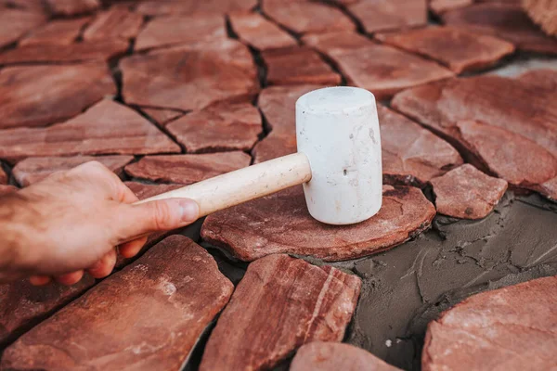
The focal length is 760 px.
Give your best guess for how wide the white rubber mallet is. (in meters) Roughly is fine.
Roughly 0.11 m
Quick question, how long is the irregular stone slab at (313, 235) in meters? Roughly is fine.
Roughly 0.20 m
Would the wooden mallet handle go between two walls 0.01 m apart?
No
